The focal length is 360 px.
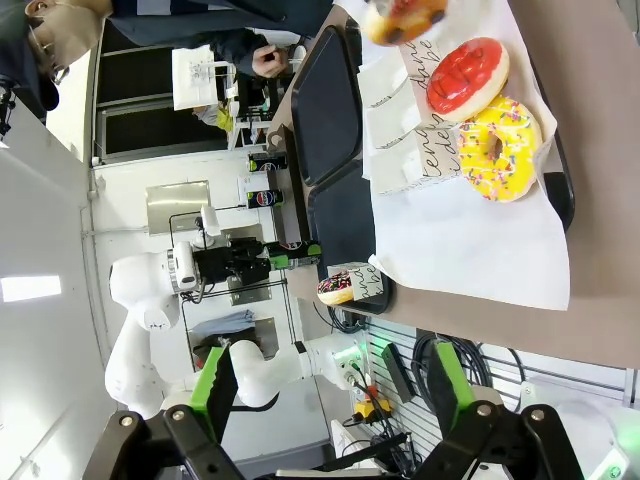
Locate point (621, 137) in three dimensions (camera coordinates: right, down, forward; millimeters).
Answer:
(224, -82, 193)

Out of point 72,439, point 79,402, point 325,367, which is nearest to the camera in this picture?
point 325,367

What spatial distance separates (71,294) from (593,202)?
2.836 m

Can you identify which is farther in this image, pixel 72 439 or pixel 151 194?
pixel 151 194

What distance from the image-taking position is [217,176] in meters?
3.118

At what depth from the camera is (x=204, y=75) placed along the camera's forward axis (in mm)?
2150

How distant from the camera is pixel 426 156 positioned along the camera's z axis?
337mm

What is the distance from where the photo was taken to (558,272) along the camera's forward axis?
24.2 cm

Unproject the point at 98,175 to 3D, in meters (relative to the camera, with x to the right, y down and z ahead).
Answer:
(-1.965, -0.633, 2.744)

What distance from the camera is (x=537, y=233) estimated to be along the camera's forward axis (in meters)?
0.269

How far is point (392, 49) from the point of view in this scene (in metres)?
0.359

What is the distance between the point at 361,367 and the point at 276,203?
568 mm

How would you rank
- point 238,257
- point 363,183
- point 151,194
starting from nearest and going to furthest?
point 363,183
point 238,257
point 151,194

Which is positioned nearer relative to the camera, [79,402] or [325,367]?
[325,367]

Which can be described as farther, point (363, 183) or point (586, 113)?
point (363, 183)

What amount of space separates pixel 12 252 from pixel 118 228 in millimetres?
1280

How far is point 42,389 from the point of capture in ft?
5.197

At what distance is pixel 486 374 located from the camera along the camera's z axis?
570 millimetres

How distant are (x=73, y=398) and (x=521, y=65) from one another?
276.4 cm

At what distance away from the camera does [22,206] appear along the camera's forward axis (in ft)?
5.479

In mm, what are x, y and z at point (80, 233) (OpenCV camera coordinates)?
(-1905, -108, 2434)

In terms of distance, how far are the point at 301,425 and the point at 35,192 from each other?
283.3cm

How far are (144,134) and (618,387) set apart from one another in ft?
12.463
